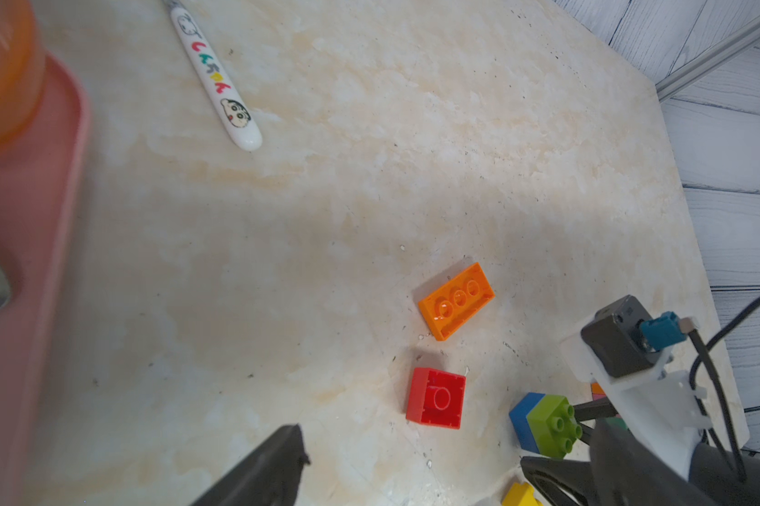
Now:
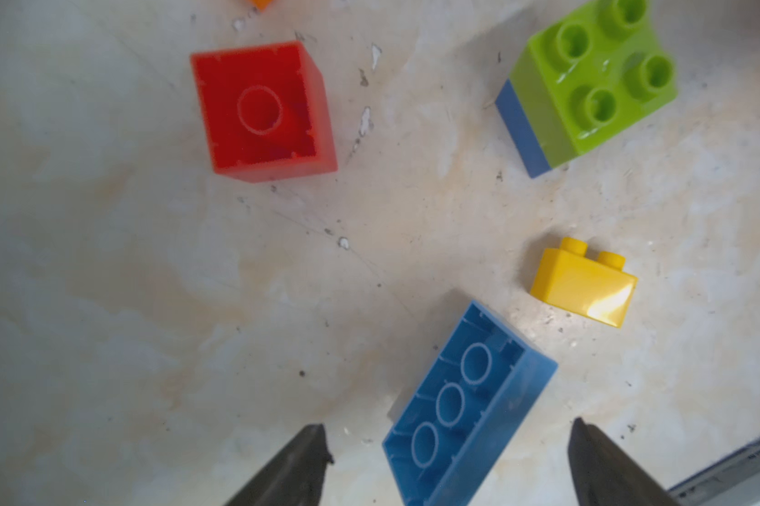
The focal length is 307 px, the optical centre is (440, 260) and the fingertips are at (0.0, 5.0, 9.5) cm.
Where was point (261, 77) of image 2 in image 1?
[446, 385]
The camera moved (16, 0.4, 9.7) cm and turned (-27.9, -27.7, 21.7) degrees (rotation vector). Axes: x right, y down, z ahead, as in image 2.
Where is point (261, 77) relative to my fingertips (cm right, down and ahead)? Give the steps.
In image 1: (446, 385)
Lens distortion: small
With the camera's turn undone = (446, 385) rotated by (27.9, 27.7, -21.7) degrees = (625, 194)
Shift in x = 625 − 261 = 364 px
Pixels from centre = 625 − 440 = 185 px
Depth = (focal length × move right − pixels from centre × move ahead) ÷ shift = (307 × 16 − 185 × 9.7) ÷ 364 = (4912 − 1794.5) ÷ 364 = 3117.5 ÷ 364 = 8.6 cm
Right of the camera ≈ -5.0 cm
Down from the camera ≈ -4.8 cm
Offset = (right, down, depth) − fingertips = (-5.0, -4.8, 8.6) − (0.0, 5.0, 9.5) = (-5.0, -9.8, -0.9) cm
Between the fingers? no
